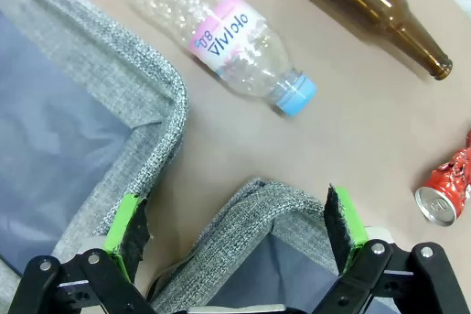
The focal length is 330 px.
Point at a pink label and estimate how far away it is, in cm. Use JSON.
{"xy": [218, 36], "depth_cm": 24.2}
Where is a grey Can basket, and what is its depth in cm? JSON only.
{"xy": [267, 200], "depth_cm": 17.9}
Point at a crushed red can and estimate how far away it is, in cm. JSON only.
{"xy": [459, 173], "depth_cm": 25.8}
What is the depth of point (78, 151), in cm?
23.9
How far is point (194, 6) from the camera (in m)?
0.274
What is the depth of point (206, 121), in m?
0.265
